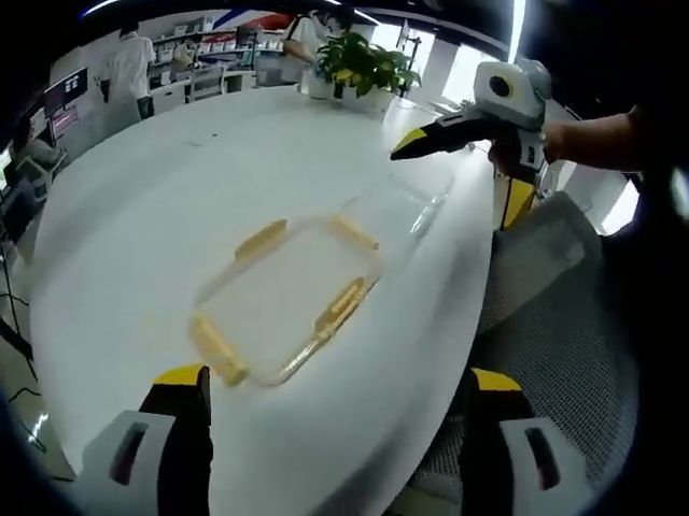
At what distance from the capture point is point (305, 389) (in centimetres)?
15.3

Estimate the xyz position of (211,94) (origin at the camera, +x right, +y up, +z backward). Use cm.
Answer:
(-176.0, 232.1, -202.9)

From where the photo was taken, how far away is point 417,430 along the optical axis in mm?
143

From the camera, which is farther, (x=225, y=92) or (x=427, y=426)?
(x=225, y=92)

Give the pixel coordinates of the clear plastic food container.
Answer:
(289, 299)

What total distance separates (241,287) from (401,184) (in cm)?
31.7

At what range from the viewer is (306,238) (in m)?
0.249

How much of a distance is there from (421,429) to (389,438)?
30mm

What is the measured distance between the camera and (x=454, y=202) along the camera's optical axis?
0.390 m

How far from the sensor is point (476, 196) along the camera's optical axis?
0.448 m

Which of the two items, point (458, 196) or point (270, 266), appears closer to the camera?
point (270, 266)

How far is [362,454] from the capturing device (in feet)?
0.414

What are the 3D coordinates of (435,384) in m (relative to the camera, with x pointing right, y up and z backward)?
(0.083, -0.105, -0.172)

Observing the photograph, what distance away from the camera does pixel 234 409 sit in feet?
0.426

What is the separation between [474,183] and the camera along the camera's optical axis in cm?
50.3

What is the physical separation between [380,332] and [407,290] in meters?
0.060

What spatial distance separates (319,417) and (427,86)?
5.591m

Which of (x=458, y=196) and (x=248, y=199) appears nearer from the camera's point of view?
(x=248, y=199)
